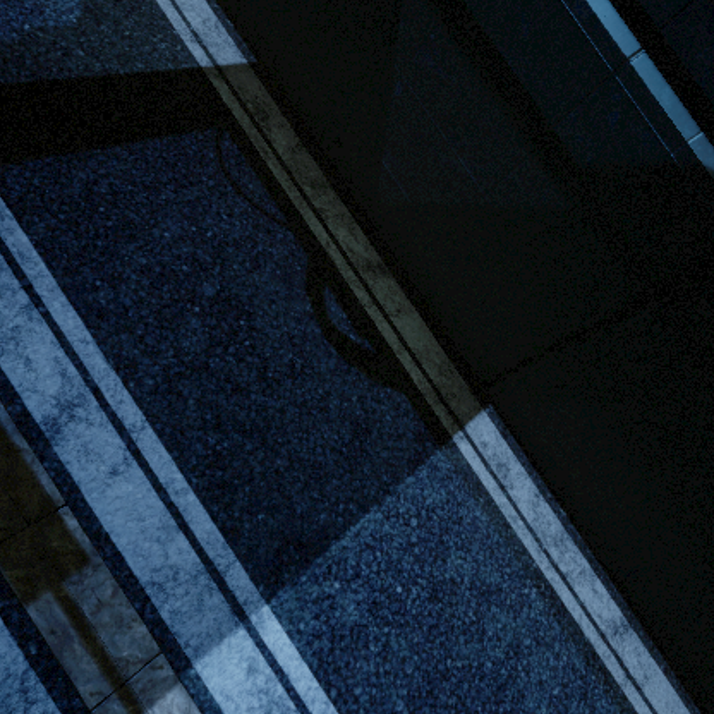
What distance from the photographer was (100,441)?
4038 mm

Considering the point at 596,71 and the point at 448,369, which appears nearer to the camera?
the point at 596,71

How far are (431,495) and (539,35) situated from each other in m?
4.15

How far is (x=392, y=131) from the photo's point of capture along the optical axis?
618 cm

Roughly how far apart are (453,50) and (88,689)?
19.9 feet

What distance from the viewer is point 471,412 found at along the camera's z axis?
21.2ft

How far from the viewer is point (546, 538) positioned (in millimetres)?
6281

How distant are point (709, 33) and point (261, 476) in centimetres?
458

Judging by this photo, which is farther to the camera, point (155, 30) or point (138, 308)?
point (155, 30)

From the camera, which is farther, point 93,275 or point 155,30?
point 155,30

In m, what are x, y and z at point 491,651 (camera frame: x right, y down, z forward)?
(1.29, 2.85, 5.22)

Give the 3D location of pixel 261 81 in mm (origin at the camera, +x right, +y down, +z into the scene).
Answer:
(-1183, -3322, 6881)

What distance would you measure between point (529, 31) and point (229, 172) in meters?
3.07

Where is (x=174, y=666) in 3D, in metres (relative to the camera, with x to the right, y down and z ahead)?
(-1.31, 2.22, 3.68)

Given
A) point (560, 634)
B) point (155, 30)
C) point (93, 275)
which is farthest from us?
point (155, 30)

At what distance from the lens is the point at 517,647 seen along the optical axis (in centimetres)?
540

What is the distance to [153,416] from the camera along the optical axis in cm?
436

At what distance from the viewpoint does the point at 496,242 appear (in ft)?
19.3

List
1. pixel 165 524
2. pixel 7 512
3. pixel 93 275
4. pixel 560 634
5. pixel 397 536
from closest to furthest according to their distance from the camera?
pixel 7 512
pixel 165 524
pixel 93 275
pixel 397 536
pixel 560 634

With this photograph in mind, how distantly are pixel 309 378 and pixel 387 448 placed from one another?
107 cm

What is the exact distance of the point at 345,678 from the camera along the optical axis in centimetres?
431

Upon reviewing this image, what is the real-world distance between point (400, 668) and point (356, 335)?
128 inches

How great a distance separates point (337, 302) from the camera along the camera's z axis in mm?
6024
